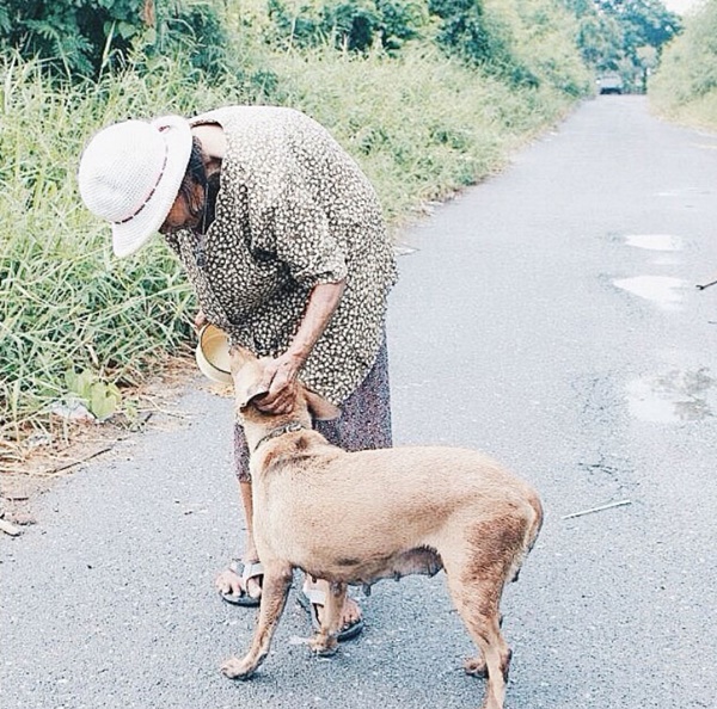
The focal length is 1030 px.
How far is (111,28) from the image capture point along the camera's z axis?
309 inches

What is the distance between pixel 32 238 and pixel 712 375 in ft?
12.5

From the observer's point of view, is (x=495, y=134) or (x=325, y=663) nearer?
(x=325, y=663)

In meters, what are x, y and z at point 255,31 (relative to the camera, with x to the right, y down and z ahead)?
(-1.05, -3.29, 10.53)

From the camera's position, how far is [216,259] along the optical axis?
9.53ft

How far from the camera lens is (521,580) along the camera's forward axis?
3576 millimetres

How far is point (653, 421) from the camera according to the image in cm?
510

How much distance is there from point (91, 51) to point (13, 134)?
1.96 m

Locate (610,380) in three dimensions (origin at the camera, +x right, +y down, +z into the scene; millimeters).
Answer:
(1400, 143, 5758)

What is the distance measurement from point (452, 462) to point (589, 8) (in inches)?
2809

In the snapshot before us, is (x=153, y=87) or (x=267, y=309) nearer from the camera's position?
(x=267, y=309)

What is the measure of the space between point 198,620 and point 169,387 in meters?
2.30

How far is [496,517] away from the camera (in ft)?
8.66

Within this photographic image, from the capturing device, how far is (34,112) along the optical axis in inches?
261

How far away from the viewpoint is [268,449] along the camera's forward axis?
2.92 m

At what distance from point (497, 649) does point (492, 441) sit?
2228 mm

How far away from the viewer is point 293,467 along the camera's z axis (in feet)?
9.43

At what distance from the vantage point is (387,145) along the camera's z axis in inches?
467

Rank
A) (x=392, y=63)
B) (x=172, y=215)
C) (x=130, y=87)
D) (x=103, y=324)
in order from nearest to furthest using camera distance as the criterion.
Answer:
(x=172, y=215) < (x=103, y=324) < (x=130, y=87) < (x=392, y=63)

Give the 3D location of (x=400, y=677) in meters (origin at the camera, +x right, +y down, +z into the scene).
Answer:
(0.12, 0.95, 3.04)

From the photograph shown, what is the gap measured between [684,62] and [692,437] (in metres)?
34.1

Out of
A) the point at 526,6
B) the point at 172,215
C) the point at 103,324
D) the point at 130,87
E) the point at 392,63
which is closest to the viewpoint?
the point at 172,215
